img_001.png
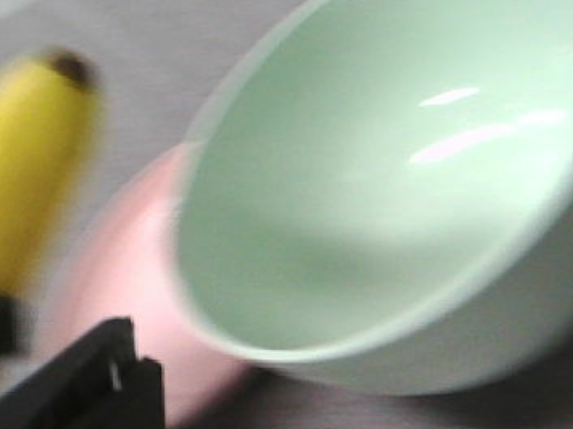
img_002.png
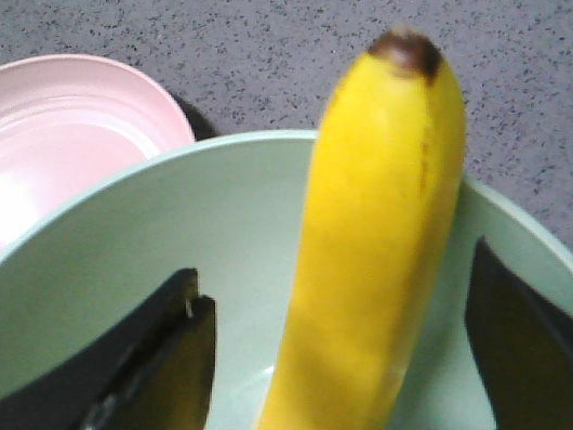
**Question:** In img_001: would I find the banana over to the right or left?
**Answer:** Left

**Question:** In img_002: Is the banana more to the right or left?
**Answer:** Right

